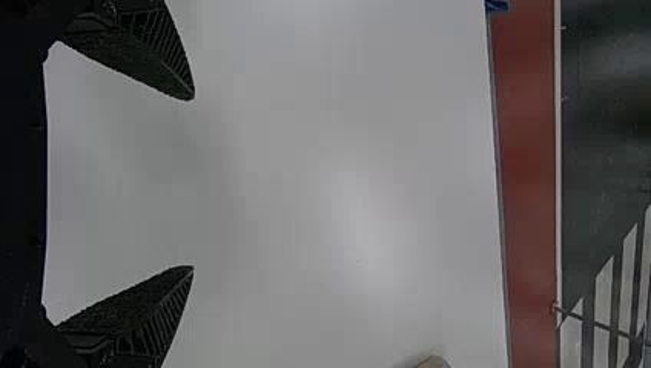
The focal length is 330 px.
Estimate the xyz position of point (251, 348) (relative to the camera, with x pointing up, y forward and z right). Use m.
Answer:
(-0.145, 0.289, -0.065)

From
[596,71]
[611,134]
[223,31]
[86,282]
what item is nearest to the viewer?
[86,282]

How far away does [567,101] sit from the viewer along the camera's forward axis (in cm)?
262.7

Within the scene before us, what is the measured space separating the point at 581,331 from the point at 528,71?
2822 millimetres

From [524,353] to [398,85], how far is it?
10.374 ft

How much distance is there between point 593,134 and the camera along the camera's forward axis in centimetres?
303.2

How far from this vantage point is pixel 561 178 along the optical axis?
2.716 m

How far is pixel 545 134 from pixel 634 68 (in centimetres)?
213.2

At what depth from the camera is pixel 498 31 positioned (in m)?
1.963

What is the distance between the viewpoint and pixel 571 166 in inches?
110.75

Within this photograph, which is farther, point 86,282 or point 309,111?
point 309,111

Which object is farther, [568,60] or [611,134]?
[611,134]

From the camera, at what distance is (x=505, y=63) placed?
2.054 m

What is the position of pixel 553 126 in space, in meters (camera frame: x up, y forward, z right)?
(0.433, 2.534, 1.753)

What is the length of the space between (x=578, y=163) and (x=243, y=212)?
346.9cm

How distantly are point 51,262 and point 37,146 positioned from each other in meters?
0.152

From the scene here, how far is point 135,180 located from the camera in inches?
8.74

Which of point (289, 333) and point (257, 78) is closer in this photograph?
point (257, 78)

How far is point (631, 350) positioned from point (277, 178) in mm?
6779

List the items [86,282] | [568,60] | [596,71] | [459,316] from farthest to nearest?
1. [596,71]
2. [568,60]
3. [459,316]
4. [86,282]

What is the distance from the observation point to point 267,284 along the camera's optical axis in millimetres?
291

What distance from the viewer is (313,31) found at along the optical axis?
0.288 m

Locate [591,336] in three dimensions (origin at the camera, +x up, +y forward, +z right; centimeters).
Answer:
(-167.8, 358.0, 289.5)
